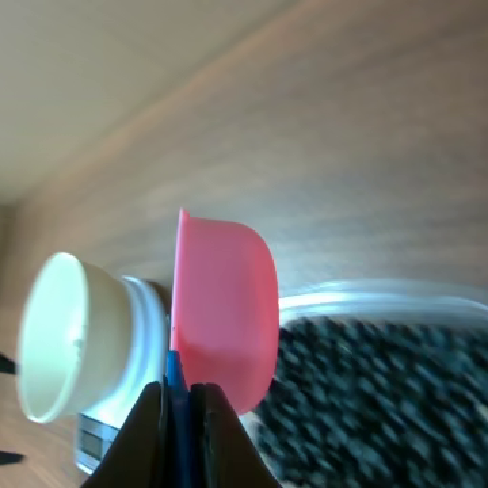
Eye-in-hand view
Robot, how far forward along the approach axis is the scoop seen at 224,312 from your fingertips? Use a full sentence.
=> The remaining forward travel before the fingers are even with the scoop seen at 224,312 is 38 millimetres.
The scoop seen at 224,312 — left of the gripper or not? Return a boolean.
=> false
